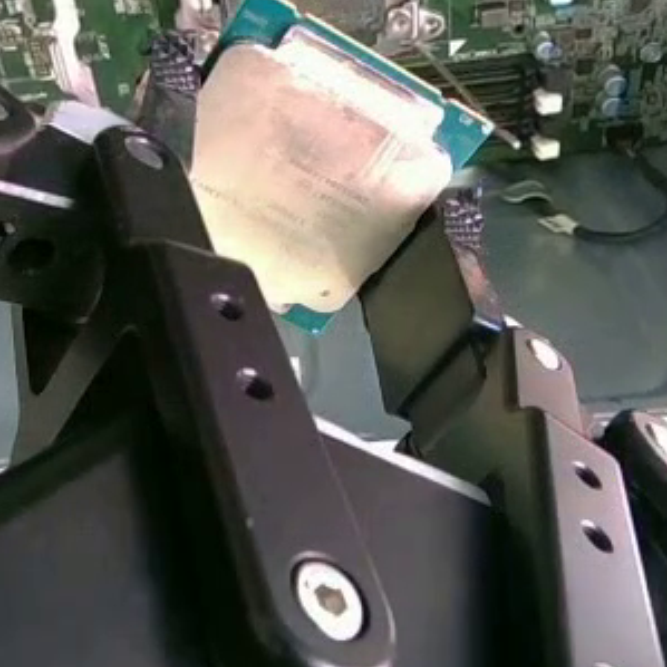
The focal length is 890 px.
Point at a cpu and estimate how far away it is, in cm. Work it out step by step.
Pixel: (315, 175)
Edges: (197, 103), (409, 231)
Span in pixels = sqrt((409 - 197)**2 + (231 - 103)**2) = 248 px
Real span ~ 4.0 cm
Distance = focal length * real span / span in pixels = 890 * 4.0 / 248 = 14.4 cm
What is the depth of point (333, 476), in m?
0.073
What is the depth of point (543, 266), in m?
0.311
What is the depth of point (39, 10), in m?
0.328
